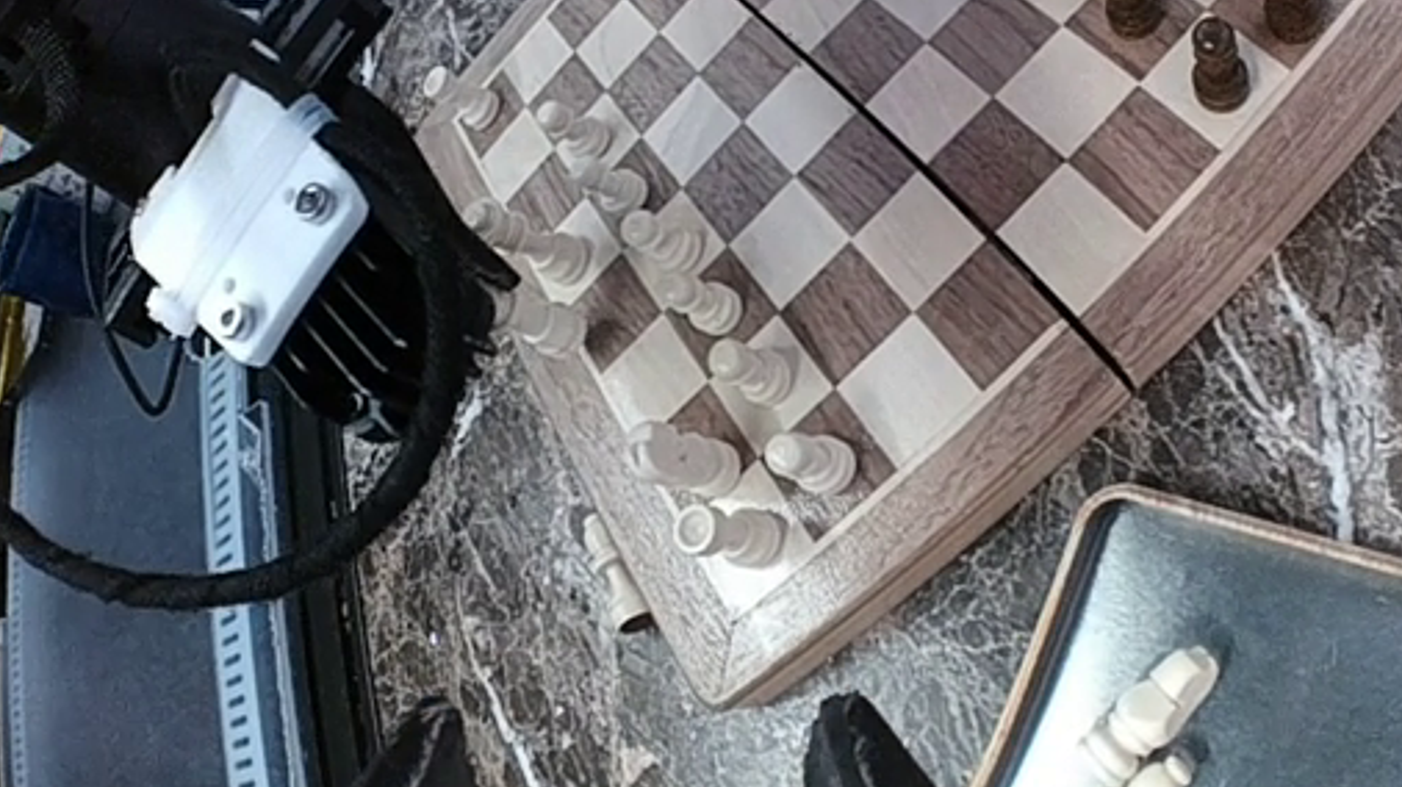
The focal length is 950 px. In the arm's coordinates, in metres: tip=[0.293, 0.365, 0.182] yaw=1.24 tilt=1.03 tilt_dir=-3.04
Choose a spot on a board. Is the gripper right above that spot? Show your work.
Board: pixel (979, 203)
Going straight down, the gripper lands at: (1009, 683)
Gap right in the image ≈ 0.012 m, ignoring height (the point only appears left of the landing spot because of the viewpoint)
Gap up in the image ≈ 0.125 m
Image right, in the arm's axes = (cos(yaw), sin(yaw)) = (cos(1.24), sin(1.24)) = (0.325, 0.946)
Image up, in the arm's axes = (-sin(yaw), cos(yaw)) = (-0.946, 0.325)
Move = gap right × image right + gap up × image up = 0.012 × (0.325, 0.946) + 0.125 × (-0.946, 0.325) = (-0.114, 0.052) m
Goal = tip + move = (0.293, 0.365) + (-0.114, 0.052) = (0.179, 0.417) m
Distance to move = √((-0.114)² + 0.052²) = 0.125 m
Lined up (within 0.02 m)? 0.125 ≥ 0.02, so no
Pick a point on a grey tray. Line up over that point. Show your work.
Grey tray: pixel (1367, 735)
Going straight down, the gripper lands at: (1009, 683)
Gap right in the image ≈ 0.090 m
Gap up in the image ≈ -0.028 m
Image right, in the arm's axes = (cos(yaw), sin(yaw)) = (cos(1.24), sin(1.24)) = (0.325, 0.946)
Image up, in the arm's axes = (-sin(yaw), cos(yaw)) = (-0.946, 0.325)
Move = gap right × image right + gap up × image up = 0.090 × (0.325, 0.946) + (-0.028) × (-0.946, 0.325) = (0.056, 0.076) m
Goal = tip + move = (0.293, 0.365) + (0.056, 0.076) = (0.349, 0.441) m
Distance to move = √(0.056² + 0.076²) = 0.094 m
Lined up before moving (within 0.02 m)? 0.094 ≥ 0.02, so no
